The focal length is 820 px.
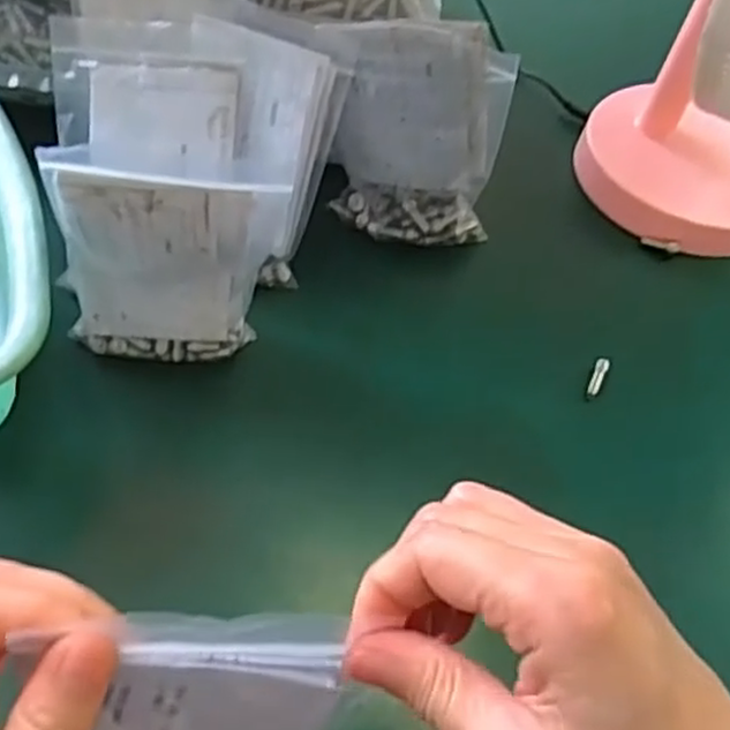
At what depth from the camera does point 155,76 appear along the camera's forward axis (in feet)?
1.32

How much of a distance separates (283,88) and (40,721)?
307 mm

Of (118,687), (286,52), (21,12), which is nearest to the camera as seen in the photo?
(118,687)

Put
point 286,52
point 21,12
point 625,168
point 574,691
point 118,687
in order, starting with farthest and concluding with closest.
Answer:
point 625,168 > point 21,12 > point 286,52 > point 118,687 > point 574,691

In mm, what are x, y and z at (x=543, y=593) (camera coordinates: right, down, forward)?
(41, 52, 190)

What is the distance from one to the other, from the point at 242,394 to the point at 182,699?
0.831ft

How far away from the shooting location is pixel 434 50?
0.38 m

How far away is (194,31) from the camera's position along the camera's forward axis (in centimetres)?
39.8

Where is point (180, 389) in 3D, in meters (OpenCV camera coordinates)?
(-0.103, 0.013, 0.448)

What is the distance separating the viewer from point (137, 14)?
41.0 cm

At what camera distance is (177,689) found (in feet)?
0.72

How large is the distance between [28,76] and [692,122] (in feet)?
1.34

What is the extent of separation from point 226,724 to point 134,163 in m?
0.29

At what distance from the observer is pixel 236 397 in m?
0.46

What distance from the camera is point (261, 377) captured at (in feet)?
1.51

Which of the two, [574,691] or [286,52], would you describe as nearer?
[574,691]

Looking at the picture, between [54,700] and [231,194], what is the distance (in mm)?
208

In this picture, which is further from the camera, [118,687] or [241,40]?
[241,40]

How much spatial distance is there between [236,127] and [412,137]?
3.58 inches

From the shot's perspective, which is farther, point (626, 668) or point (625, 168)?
point (625, 168)

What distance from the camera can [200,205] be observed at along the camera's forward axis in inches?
13.04

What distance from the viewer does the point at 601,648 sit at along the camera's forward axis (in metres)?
0.19

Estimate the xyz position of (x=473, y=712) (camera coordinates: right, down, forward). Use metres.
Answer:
(0.026, 0.085, 0.202)
